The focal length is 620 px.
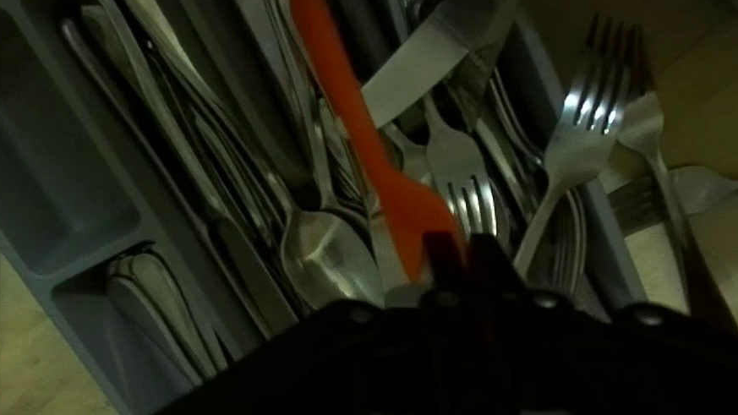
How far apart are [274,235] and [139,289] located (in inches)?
3.17

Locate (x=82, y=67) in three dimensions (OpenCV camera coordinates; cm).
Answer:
(-12.9, -6.3, 27.3)

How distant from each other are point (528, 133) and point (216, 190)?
15.1cm

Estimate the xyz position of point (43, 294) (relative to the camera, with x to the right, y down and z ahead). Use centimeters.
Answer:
(-15.4, 4.1, 28.7)

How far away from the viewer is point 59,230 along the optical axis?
313 millimetres

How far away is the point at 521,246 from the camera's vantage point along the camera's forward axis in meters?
0.302

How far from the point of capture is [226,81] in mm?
277

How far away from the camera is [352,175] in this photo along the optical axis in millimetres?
299

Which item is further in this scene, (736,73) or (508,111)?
(736,73)

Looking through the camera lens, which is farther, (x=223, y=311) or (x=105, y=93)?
(x=223, y=311)

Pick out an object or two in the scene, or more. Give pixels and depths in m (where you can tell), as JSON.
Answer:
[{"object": "orange utensil", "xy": [341, 88]}, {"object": "fork", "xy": [585, 131], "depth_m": 0.271}]

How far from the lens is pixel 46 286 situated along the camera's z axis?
0.285 m

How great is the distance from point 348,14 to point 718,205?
0.713 feet

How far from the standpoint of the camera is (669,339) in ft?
0.379

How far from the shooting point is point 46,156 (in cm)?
31.0

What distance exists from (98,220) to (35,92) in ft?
0.230

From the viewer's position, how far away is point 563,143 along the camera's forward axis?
274 mm

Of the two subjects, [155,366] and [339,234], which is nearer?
[339,234]
